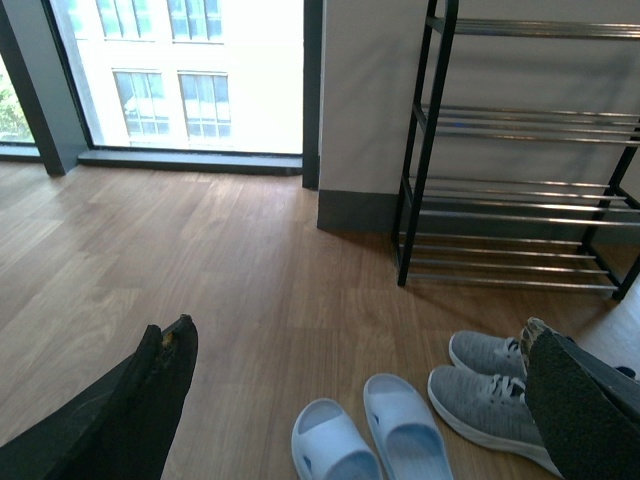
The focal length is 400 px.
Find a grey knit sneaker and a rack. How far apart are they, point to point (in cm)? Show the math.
Grey knit sneaker: at (483, 407), depth: about 58.8 cm
Rack: at (518, 260), depth: about 96.5 cm
Gap in the image plane: about 31.4 cm
Depth gap = 96.5 - 58.8 = 37.7 cm
Distance = sqrt(gap in the image plane^2 + depth gap^2) = sqrt(31.4^2 + 37.7^2) = 49.1 cm
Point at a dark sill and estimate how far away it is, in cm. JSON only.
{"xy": [245, 164], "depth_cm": 144.8}
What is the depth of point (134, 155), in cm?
150.4
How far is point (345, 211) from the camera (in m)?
1.08
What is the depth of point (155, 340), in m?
0.09
